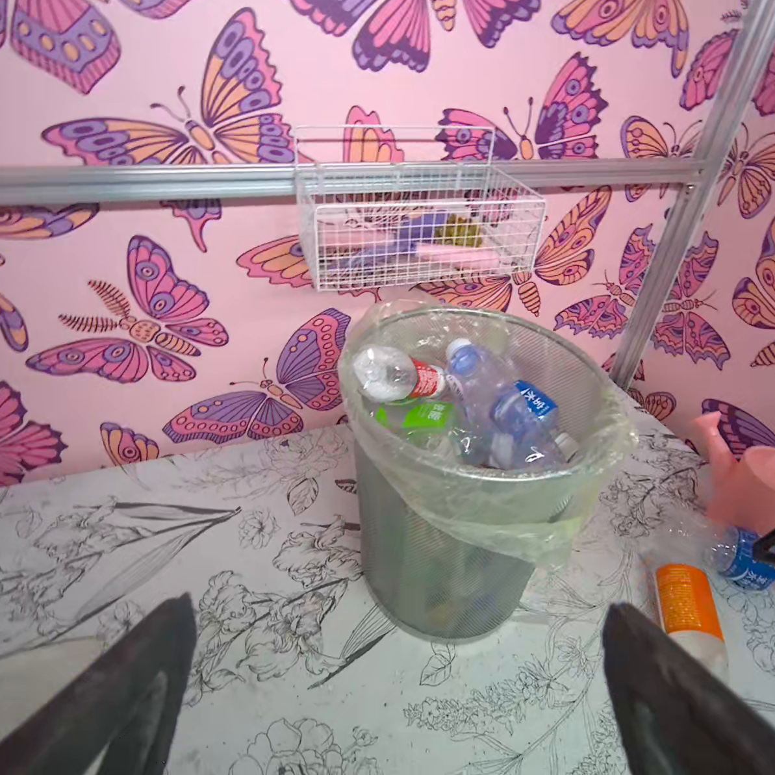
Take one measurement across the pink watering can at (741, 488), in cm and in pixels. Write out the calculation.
Physical size ≈ 12.0 cm
Opposite edges: (721, 524), (765, 446)
Apparent size = √((765 − 721)² + (524 − 446)²) = 90 px
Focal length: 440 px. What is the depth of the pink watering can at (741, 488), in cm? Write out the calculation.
Depth = focal length × physical size / apparent size = 440 × 12.0 / 90 = 58.7 cm
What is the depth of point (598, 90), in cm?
63.4
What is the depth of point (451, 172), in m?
0.582
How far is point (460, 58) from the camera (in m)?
0.554
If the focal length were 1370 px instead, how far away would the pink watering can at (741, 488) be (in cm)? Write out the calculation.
Depth = focal length × physical size / apparent size = 1370 × 12.0 / 90 = 182.7 cm
